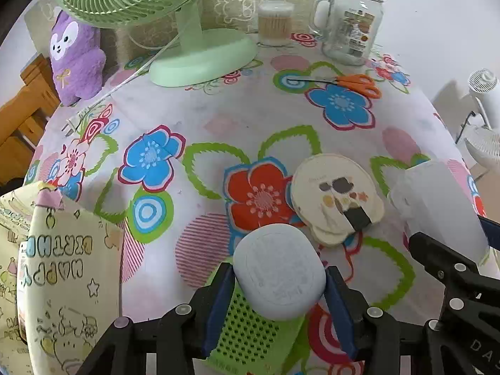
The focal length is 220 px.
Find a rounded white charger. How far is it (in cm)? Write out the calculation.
Pixel: (279, 273)
Edge pixels: (242, 290), (316, 253)
Size in the image = √((316 - 242)² + (290 - 253)²) = 83 px
Real size ≈ 4.2 cm
Distance = focal length × real size / size in the image = 220 × 4.2 / 83 = 11.1 cm
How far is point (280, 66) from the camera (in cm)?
25.0
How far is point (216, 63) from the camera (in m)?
0.230
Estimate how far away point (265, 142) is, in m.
0.196
